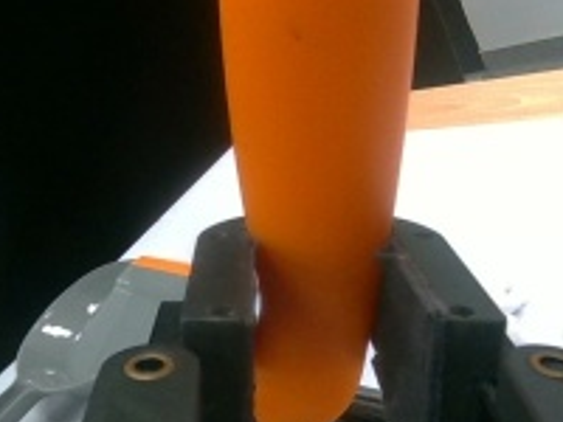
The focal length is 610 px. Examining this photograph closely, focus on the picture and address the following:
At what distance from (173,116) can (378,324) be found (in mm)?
996

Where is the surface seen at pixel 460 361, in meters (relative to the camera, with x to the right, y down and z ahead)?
(0.022, 0.018, 0.075)

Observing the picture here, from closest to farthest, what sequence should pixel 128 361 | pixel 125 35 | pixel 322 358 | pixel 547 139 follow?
pixel 128 361 → pixel 322 358 → pixel 547 139 → pixel 125 35

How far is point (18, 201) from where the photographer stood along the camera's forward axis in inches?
35.53

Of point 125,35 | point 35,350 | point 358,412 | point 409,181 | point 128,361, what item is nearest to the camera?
point 128,361

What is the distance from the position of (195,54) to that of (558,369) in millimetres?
1063

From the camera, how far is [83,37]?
961 mm

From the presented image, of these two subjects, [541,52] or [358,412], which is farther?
[541,52]

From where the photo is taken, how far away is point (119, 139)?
3.282 ft

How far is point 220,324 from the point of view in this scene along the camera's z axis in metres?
0.073

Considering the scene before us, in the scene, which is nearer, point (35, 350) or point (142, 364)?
point (142, 364)

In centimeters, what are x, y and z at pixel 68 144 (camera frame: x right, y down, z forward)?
(-33.3, -10.3, 95.0)

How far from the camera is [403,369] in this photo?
8.5 cm

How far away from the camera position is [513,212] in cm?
34.7

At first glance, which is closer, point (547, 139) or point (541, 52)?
point (547, 139)

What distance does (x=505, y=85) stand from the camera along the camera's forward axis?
50.9 centimetres

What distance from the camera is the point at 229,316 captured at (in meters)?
0.074

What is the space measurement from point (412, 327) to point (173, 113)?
101.2 centimetres

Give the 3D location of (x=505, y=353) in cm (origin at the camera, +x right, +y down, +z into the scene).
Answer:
(2.7, 1.7, 7.4)

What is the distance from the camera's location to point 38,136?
0.920 metres

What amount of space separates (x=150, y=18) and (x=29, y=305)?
1.662 ft

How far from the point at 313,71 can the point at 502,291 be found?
0.829ft
